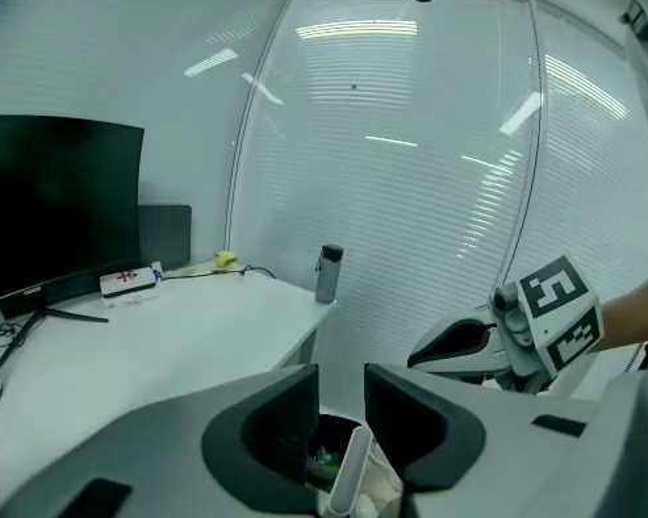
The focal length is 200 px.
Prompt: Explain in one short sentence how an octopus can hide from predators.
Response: An octopus can change its colour and skin texture to blend in with its surroundings.

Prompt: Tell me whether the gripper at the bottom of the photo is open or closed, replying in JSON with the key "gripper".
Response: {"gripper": "open"}

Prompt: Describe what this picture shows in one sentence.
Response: A gripper with dark fingertips is in front of a white desk holding a monitor, a grey bottle and a few small items, with a second gripper bearing black-and-white markers on the right and large glass panels with blinds behind.

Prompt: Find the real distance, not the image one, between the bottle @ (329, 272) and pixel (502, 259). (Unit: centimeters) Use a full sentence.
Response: In the real scene, the bottle @ (329, 272) and pixel (502, 259) are separated by 61.1 cm, point to point.

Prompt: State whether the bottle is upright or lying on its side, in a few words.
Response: Standing upright

